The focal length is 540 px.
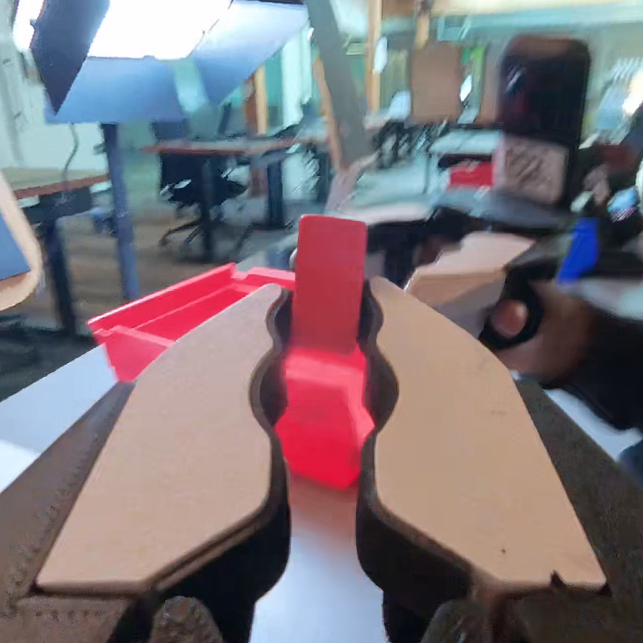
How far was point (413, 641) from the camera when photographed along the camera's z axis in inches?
12.29

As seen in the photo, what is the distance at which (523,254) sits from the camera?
239 millimetres

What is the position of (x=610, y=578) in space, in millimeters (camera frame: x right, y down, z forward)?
(34, 31, 64)

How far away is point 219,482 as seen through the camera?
7.5 cm

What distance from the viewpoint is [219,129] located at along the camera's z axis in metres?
4.815

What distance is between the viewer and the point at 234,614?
74 mm

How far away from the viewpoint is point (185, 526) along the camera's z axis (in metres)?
0.069

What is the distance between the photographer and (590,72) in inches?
10.09

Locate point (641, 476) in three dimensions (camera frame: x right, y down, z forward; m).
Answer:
(0.244, 0.119, 0.409)

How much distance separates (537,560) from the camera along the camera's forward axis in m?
0.065

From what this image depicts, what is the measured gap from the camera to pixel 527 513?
0.233ft

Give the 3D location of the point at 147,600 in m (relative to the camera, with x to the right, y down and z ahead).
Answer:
(-0.020, 0.032, 0.062)
